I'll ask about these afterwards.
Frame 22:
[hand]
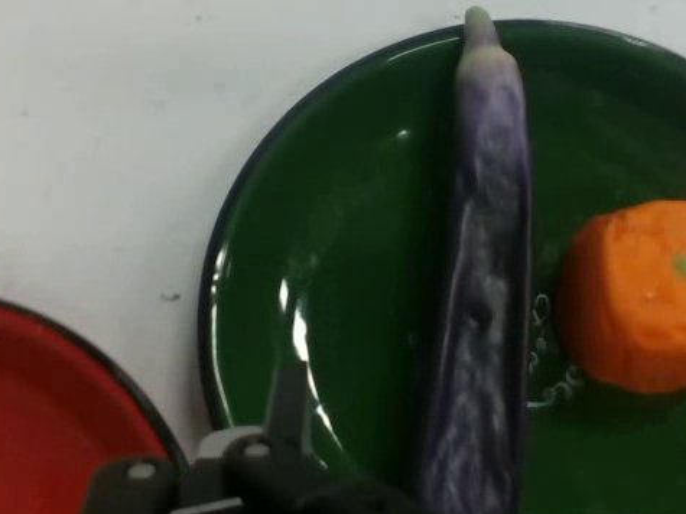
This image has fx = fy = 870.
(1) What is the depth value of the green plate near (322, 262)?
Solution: 33.2 cm
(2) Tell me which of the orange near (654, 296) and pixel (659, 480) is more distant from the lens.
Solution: pixel (659, 480)
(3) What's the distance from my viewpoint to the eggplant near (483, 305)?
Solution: 28.6 cm
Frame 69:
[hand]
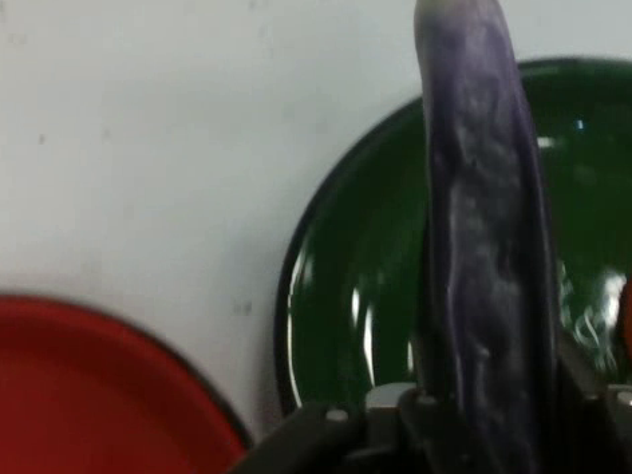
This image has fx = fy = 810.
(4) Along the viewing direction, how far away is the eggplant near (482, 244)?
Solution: 16.2 cm
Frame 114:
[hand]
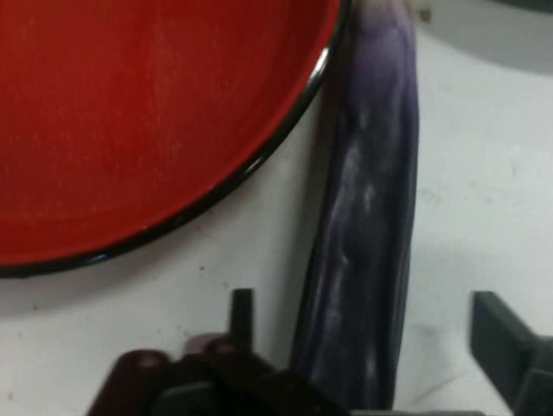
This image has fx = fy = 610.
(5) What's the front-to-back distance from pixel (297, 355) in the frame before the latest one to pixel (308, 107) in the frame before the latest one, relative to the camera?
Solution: 7.4 cm
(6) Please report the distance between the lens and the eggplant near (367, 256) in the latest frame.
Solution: 20.6 cm
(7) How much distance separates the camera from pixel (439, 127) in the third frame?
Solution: 24.1 cm
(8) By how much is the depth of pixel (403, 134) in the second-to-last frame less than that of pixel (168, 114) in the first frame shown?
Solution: 5.0 cm
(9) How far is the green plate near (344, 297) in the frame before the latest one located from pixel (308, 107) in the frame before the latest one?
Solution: 9.8 cm
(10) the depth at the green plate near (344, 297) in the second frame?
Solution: 31.4 cm
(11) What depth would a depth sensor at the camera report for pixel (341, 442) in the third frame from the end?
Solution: 31.2 cm
